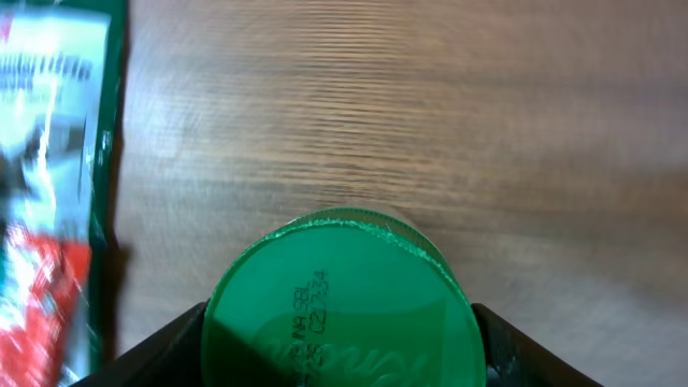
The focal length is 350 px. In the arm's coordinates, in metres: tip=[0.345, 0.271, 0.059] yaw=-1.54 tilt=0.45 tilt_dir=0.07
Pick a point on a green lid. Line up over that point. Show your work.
Green lid: at (340, 312)
Going straight down, the gripper lands at: (339, 320)
Offset right in the image ≈ 0.000 m
Offset up in the image ≈ 0.008 m
Image right, in the arm's axes = (cos(yaw), sin(yaw)) = (cos(-1.54), sin(-1.54)) = (0.031, -1.000)
Image up, in the arm's axes = (-sin(yaw), cos(yaw)) = (1.000, 0.031)
Move = offset right · image right + offset up · image up = 0.000 · (0.031, -1.000) + 0.008 · (1.000, 0.031) = (0.008, 0.000) m
Goal = tip + move = (0.345, 0.271) + (0.008, 0.000) = (0.353, 0.271) m
Distance to move = √(0.008² + 0.000²) = 0.008 m
Already lined up (within 0.02 m)? 0.008 < 0.02, so yes
